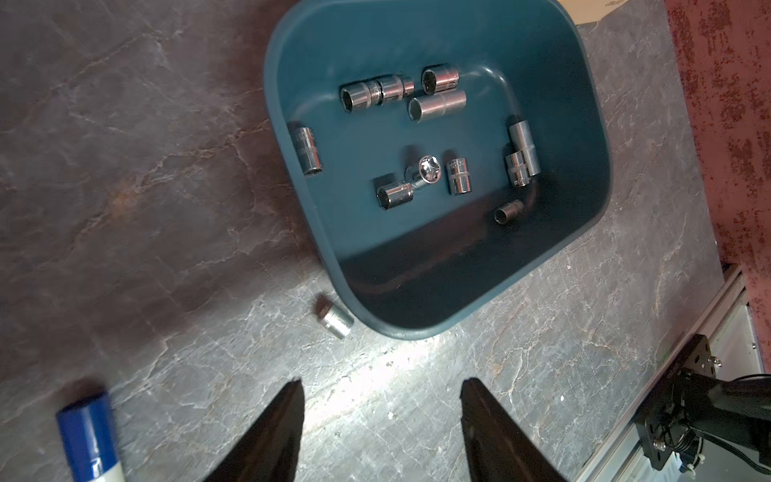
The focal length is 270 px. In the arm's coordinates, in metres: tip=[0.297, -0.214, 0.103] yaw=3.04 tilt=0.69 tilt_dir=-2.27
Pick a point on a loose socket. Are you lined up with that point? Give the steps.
Loose socket: at (337, 321)
Going straight down, the gripper lands at: (323, 331)
Offset right in the image ≈ 0.006 m
Offset up in the image ≈ 0.009 m
Image right, in the arm's axes = (cos(yaw), sin(yaw)) = (cos(3.04), sin(3.04)) = (-0.995, 0.101)
Image up, in the arm's axes = (-sin(yaw), cos(yaw)) = (-0.101, -0.995)
Move = offset right × image right + offset up × image up = 0.006 × (-0.995, 0.101) + 0.009 × (-0.101, -0.995) = (-0.007, -0.008) m
Goal = tip + move = (0.297, -0.214) + (-0.007, -0.008) = (0.290, -0.222) m
Length of the move = √((-0.007)² + (-0.008)²) = 0.011 m
Lined up (within 0.02 m)? 0.011 < 0.02, so yes
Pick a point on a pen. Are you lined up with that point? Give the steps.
Pen: at (86, 437)
Going straight down, the gripper lands at: (323, 331)
Offset right in the image ≈ -0.109 m
Offset up in the image ≈ -0.030 m
Image right, in the arm's axes = (cos(yaw), sin(yaw)) = (cos(3.04), sin(3.04)) = (-0.995, 0.101)
Image up, in the arm's axes = (-sin(yaw), cos(yaw)) = (-0.101, -0.995)
Move = offset right × image right + offset up × image up = -0.109 × (-0.995, 0.101) + (-0.030) × (-0.101, -0.995) = (0.111, 0.019) m
Goal = tip + move = (0.297, -0.214) + (0.111, 0.019) = (0.408, -0.195) m
Length of the move = √(0.111² + 0.019²) = 0.113 m
Lined up (within 0.02 m)? 0.113 ≥ 0.02, so no
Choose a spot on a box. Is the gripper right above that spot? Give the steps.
Box: at (571, 125)
Going straight down, the gripper lands at: (323, 331)
Offset right in the image ≈ 0.203 m
Offset up in the image ≈ 0.154 m
Image right, in the arm's axes = (cos(yaw), sin(yaw)) = (cos(3.04), sin(3.04)) = (-0.995, 0.101)
Image up, in the arm's axes = (-sin(yaw), cos(yaw)) = (-0.101, -0.995)
Move = offset right × image right + offset up × image up = 0.203 × (-0.995, 0.101) + 0.154 × (-0.101, -0.995) = (-0.218, -0.133) m
Goal = tip + move = (0.297, -0.214) + (-0.218, -0.133) = (0.079, -0.347) m
Length of the move = √((-0.218)² + (-0.133)²) = 0.255 m
Lined up (within 0.02 m)? 0.255 ≥ 0.02, so no
